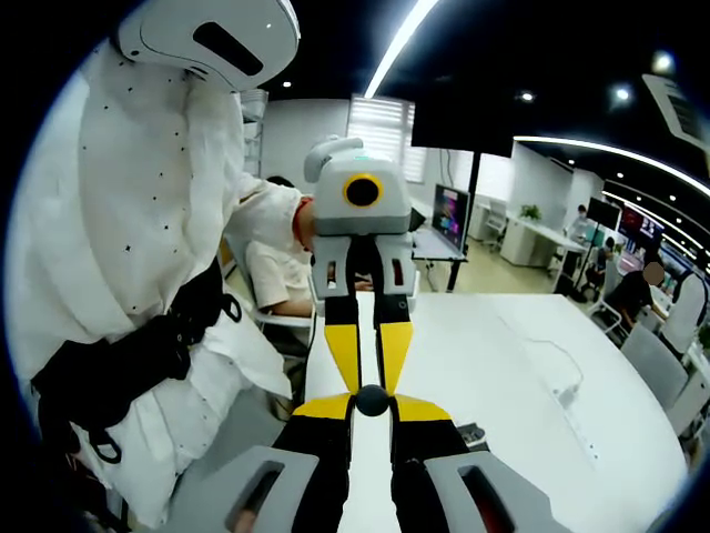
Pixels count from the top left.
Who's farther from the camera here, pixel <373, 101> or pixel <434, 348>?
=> Pixel <373, 101>, it's more distant.
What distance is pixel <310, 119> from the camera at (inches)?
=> It's about 140.7 inches away.
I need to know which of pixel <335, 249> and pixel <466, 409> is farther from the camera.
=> pixel <466, 409>
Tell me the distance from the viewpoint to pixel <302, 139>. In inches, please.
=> Maybe 147.2 inches.
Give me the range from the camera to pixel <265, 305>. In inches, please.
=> Roughly 34.3 inches.
